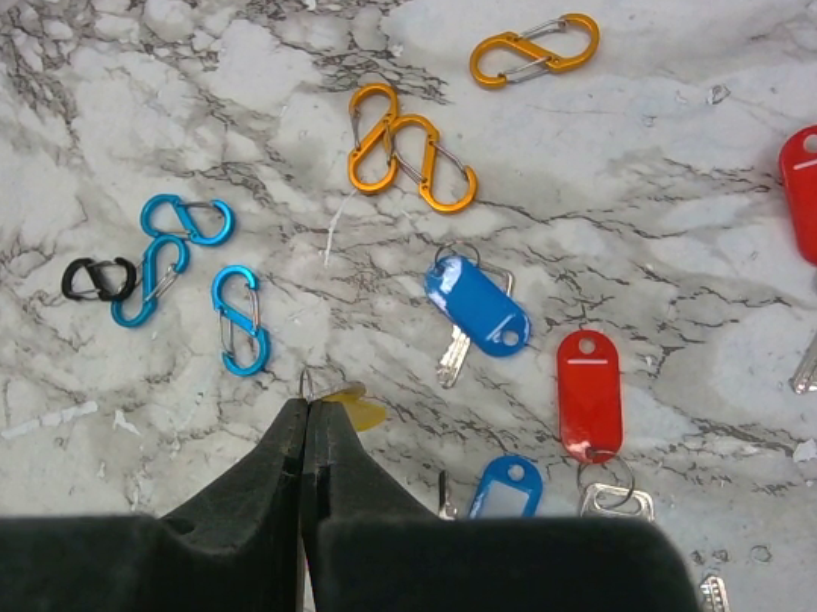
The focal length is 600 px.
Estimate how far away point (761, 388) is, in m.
0.203
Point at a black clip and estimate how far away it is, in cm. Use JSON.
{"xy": [97, 279], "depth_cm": 29.8}
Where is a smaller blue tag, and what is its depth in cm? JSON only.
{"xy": [502, 482], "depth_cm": 22.4}
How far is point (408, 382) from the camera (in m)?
0.244
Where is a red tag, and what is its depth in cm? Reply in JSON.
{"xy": [588, 391], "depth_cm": 21.7}
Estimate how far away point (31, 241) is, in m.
0.324
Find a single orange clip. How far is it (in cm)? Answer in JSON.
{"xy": [534, 50], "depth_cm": 24.4}
